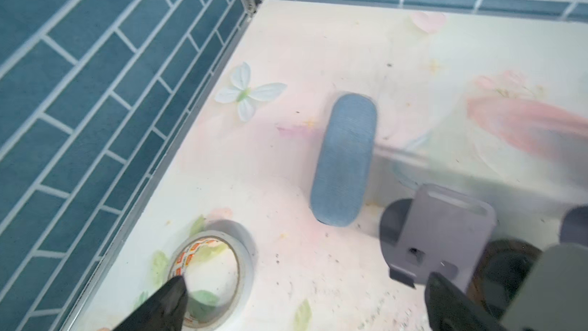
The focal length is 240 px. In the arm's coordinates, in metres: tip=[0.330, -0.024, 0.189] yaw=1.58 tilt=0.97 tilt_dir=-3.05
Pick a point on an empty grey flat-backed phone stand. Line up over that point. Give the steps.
Empty grey flat-backed phone stand: at (443, 229)
Going straight down, the gripper lands at: (323, 286)
Error right in the picture ≈ 0.100 m
Error up in the picture ≈ 0.035 m
Picture right, in the arm's axes = (cos(yaw), sin(yaw)) = (cos(1.58), sin(1.58)) = (-0.009, 1.000)
Picture up, in the arm's axes = (-sin(yaw), cos(yaw)) = (-1.000, -0.009)
Move = error right * picture right + error up * picture up = 0.100 * (-0.009, 1.000) + 0.035 * (-1.000, -0.009) = (-0.036, 0.100) m
New position = tip + move = (0.330, -0.024) + (-0.036, 0.100) = (0.294, 0.076) m
Distance to move = sqrt((-0.036)^2 + 0.100^2) = 0.106 m
Lined up before the move (within 0.02 m)? 0.106 >= 0.02, so no
